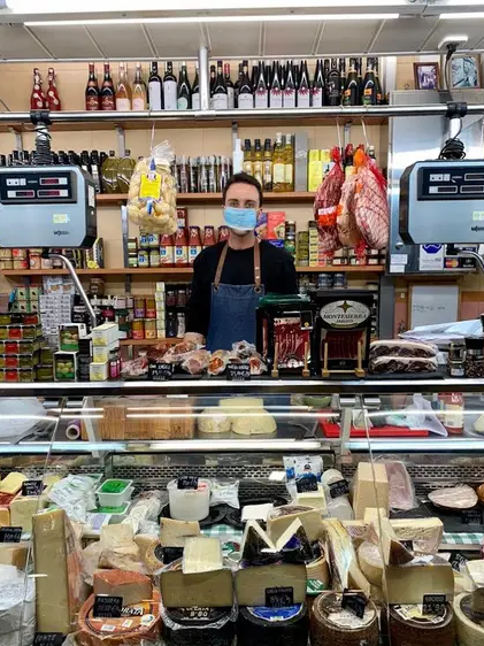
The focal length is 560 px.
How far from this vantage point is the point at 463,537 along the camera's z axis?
75.2 inches

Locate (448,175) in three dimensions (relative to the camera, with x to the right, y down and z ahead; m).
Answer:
(0.70, -0.50, 1.90)

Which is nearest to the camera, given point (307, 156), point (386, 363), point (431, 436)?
point (386, 363)

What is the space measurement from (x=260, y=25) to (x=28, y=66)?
3.82 m

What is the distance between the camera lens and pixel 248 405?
2076mm

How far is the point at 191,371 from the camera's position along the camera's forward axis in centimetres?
185

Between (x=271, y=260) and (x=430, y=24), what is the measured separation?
1.50 meters

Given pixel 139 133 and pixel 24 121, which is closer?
pixel 24 121

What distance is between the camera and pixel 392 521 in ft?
5.82

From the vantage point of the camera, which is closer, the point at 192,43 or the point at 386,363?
the point at 386,363

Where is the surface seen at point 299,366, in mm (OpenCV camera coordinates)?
(185, 139, 1791)

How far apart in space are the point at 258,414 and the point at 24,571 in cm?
93

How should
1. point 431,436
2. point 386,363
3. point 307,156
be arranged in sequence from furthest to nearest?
point 307,156
point 431,436
point 386,363

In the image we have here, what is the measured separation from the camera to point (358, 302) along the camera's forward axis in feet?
5.65

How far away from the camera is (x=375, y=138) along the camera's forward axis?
5.18m

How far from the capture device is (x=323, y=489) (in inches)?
79.8

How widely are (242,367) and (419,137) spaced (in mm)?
3686

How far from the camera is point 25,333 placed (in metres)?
2.66

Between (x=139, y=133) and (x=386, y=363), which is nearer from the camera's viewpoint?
(x=386, y=363)

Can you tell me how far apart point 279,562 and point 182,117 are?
156 centimetres

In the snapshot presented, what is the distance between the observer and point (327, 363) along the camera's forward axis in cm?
178

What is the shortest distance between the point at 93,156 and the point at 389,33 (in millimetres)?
3282

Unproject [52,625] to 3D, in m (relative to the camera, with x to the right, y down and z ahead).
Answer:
(-0.52, 0.84, 1.54)
